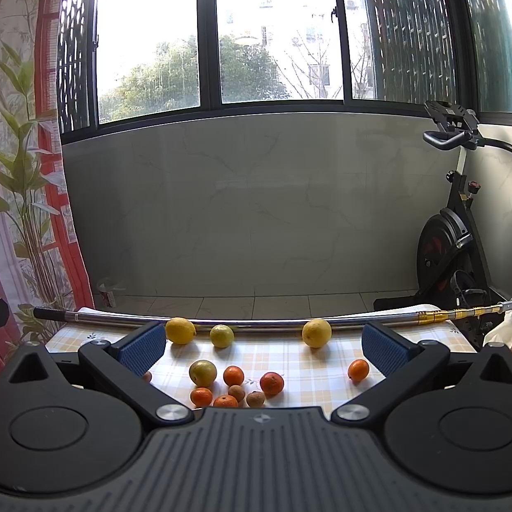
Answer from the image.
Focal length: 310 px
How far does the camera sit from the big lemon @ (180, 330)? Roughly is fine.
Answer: About 58 cm.
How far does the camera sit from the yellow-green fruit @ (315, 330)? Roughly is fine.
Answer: About 55 cm.
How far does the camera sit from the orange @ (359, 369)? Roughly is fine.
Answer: About 46 cm.
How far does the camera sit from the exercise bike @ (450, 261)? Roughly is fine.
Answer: About 110 cm.
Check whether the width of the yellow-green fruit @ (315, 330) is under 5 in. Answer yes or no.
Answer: yes
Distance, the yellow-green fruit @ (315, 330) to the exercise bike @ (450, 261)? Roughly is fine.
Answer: Close to 88 cm.
